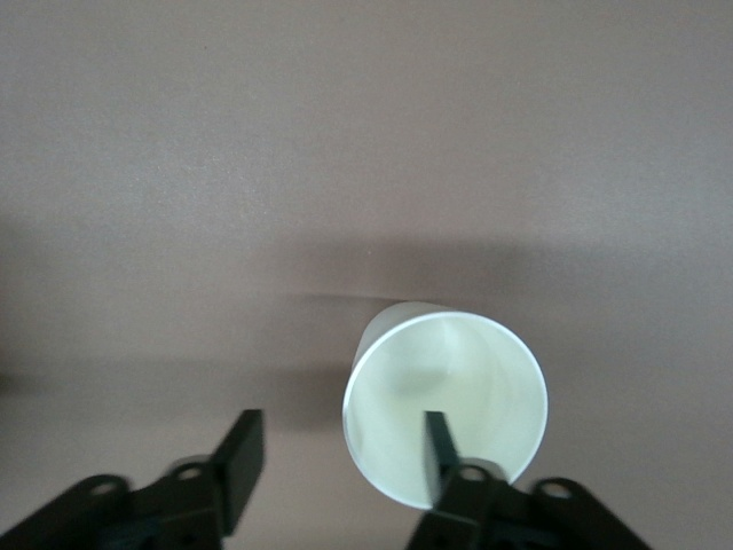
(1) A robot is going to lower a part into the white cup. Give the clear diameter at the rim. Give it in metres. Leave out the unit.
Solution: 0.07
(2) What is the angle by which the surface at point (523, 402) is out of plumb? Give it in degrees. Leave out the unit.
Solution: 4
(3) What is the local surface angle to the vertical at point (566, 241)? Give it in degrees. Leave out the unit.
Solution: 90
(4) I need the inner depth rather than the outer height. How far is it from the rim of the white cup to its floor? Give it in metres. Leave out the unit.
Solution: 0.08
